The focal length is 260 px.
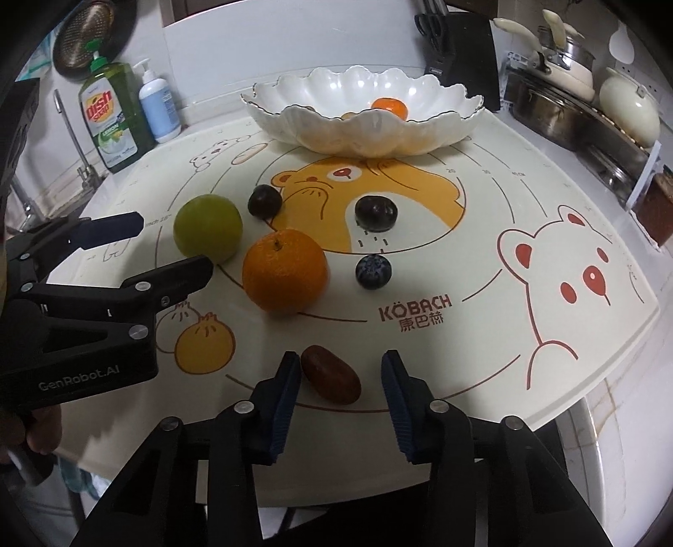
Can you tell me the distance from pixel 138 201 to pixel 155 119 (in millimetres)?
233

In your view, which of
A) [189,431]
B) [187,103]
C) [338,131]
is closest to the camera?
[189,431]

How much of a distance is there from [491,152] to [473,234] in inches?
7.56

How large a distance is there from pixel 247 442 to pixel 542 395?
153 millimetres

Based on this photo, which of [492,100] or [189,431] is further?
[492,100]

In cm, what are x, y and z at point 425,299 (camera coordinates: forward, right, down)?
(14.8, 5.1, 0.6)

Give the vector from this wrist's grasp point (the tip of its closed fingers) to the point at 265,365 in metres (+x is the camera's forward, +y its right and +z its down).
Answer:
(0.000, -0.041, 0.004)

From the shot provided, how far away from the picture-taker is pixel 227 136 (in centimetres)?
31.2

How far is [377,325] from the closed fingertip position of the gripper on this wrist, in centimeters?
2.8

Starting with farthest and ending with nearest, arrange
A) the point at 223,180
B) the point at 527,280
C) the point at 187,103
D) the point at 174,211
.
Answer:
the point at 187,103
the point at 223,180
the point at 174,211
the point at 527,280

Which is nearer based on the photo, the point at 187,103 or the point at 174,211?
the point at 174,211

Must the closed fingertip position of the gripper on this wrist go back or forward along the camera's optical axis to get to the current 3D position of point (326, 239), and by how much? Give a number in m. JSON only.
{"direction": "forward", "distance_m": 0.049}

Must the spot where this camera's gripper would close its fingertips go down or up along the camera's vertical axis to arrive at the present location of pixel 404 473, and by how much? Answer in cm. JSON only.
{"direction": "down", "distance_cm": 4.9}

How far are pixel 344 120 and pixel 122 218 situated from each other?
17.8cm

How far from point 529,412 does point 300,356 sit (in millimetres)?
132

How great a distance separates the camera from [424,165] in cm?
23.5

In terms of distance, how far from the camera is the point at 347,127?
0.571 ft

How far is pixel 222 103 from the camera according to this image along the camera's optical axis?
0.376 meters

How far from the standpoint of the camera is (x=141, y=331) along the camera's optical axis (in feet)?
0.211

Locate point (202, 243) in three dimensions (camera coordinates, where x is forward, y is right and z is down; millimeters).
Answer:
(141, -84, -28)

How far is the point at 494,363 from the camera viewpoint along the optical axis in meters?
0.123

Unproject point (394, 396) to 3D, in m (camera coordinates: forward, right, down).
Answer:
(0.089, 0.020, 0.040)

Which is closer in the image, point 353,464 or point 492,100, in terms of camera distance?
point 353,464

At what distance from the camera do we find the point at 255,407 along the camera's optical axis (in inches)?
2.98

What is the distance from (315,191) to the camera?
211 mm

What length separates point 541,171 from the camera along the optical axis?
0.251 meters

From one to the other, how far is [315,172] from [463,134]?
15.5cm
